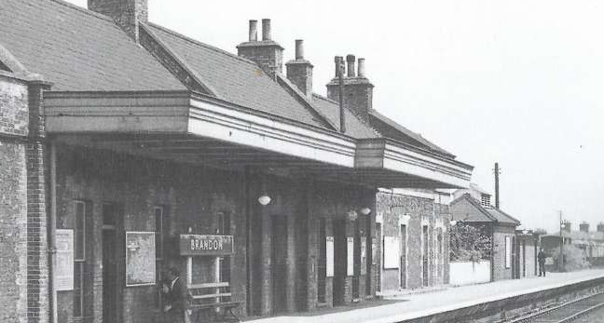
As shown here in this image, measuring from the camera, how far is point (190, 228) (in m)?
18.5

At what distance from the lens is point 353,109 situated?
114ft

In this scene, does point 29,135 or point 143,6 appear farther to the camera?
point 143,6

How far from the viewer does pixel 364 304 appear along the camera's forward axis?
25368mm

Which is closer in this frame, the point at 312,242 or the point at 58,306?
the point at 58,306

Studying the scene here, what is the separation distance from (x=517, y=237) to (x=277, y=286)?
3017cm

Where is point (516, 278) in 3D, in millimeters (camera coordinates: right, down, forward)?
(10847, 5926, 48774)

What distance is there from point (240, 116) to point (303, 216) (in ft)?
27.2

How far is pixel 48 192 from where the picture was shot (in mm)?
14387

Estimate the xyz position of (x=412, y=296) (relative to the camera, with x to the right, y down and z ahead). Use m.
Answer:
(3.41, 4.17, 29.91)

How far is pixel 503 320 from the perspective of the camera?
90.2ft

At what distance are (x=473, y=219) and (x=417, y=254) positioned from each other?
12.5 m

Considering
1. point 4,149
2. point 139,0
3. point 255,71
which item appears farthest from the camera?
point 255,71

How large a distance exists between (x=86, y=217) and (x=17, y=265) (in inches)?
70.5

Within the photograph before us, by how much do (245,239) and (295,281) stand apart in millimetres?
2751

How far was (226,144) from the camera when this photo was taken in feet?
52.5

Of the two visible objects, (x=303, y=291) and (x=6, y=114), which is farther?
(x=303, y=291)

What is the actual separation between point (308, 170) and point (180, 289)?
6.15 meters

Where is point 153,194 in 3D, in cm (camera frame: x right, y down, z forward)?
(-260, 57, 1720)

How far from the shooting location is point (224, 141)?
15428 millimetres

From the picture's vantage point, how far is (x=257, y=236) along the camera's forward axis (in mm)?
21411

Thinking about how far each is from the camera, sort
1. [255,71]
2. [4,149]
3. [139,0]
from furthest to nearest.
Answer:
[255,71] > [139,0] > [4,149]

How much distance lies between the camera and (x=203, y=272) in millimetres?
19128
